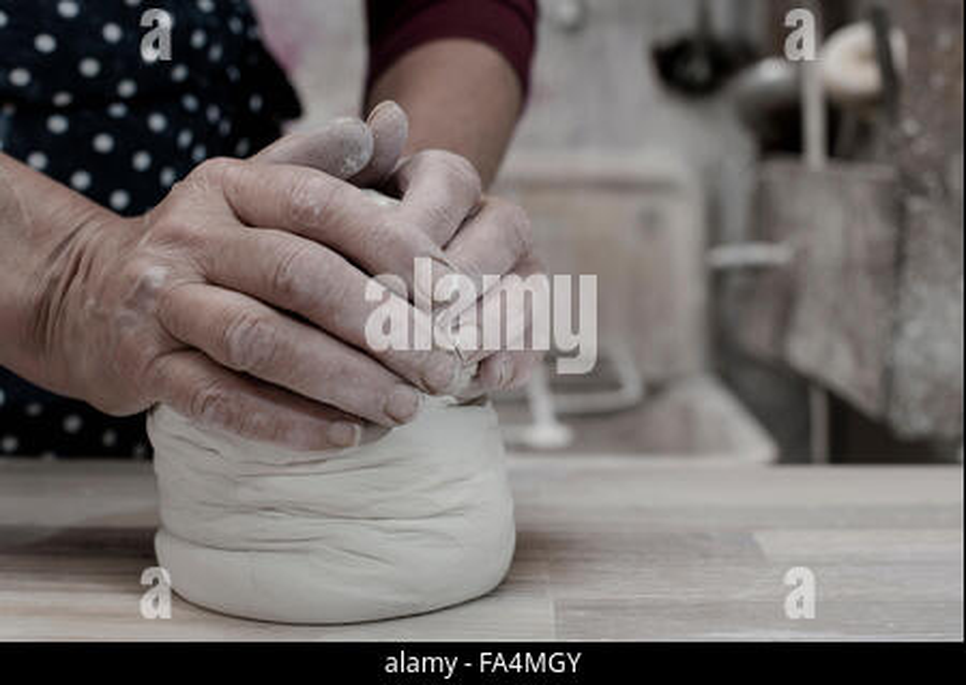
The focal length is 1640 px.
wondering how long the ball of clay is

13.5 cm

